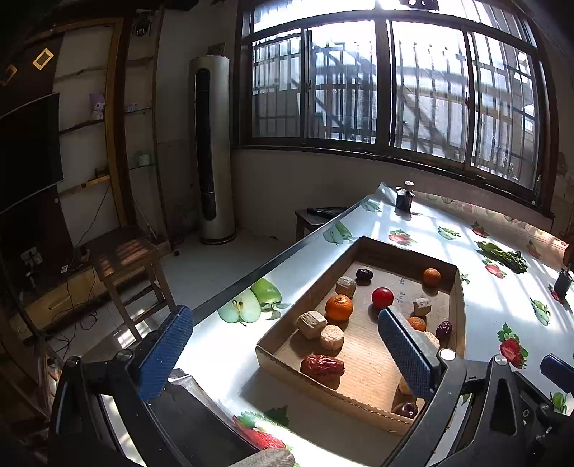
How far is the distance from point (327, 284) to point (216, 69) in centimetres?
188.5

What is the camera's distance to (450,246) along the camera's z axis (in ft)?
1.46

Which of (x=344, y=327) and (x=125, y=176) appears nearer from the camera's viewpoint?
(x=344, y=327)

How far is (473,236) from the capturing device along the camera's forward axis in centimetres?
49.8

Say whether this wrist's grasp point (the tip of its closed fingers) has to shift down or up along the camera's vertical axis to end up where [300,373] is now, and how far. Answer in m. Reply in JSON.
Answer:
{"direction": "down", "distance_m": 0.077}

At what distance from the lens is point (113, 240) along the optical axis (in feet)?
3.55

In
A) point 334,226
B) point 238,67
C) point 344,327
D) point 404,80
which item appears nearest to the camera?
point 344,327

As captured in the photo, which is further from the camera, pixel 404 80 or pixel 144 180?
pixel 144 180

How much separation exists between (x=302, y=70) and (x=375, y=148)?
0.87 m

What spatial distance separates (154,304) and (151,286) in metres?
0.12

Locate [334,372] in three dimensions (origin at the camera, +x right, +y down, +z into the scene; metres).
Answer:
(0.047, 0.126, 0.183)

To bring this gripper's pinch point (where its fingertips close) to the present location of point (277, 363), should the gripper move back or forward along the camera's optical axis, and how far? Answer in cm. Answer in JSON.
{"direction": "forward", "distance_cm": 4.5}

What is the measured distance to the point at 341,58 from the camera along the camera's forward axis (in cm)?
119.2

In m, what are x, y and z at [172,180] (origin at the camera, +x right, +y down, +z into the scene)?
(-0.990, -0.532, 1.690)

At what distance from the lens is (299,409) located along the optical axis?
0.538 feet

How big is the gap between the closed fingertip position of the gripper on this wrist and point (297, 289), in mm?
193

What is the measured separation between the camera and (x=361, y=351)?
0.723ft

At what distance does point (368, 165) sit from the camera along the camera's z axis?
4.336 ft

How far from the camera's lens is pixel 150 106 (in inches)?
50.35

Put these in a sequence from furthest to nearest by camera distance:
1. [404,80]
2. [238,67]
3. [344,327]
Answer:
1. [238,67]
2. [404,80]
3. [344,327]

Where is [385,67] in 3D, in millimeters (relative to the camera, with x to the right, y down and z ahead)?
(690, -1207, 1056)

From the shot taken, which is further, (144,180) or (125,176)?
(144,180)

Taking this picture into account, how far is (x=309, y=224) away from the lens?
49.93 inches

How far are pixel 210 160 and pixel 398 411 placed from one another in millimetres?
1860

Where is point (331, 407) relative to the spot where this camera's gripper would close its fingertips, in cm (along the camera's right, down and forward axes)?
(4.2, 11.7, 2.8)

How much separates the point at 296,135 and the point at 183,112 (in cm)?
101.5

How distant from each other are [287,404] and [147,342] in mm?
163
